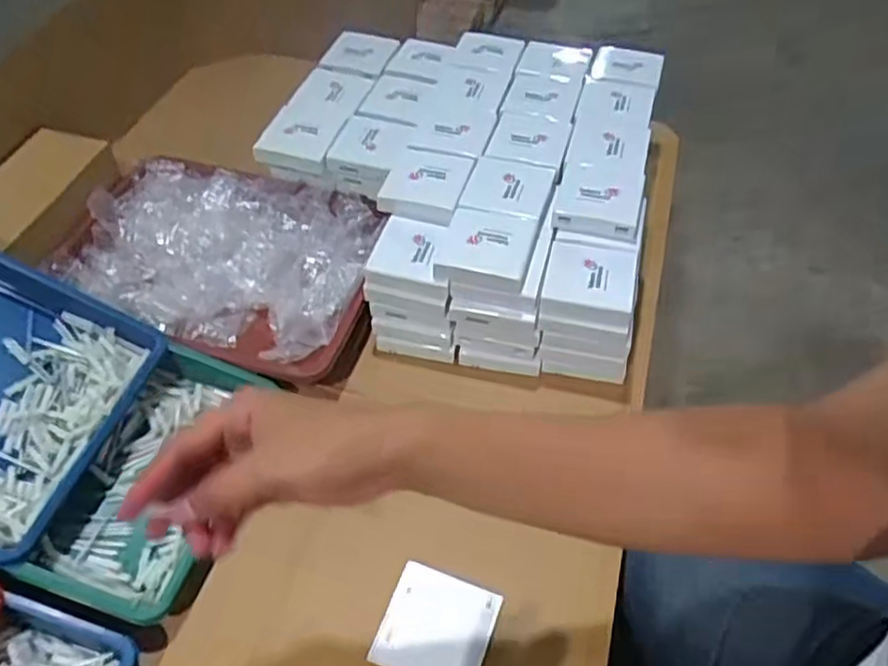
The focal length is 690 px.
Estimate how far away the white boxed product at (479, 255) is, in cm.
67.9
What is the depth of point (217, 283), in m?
0.737
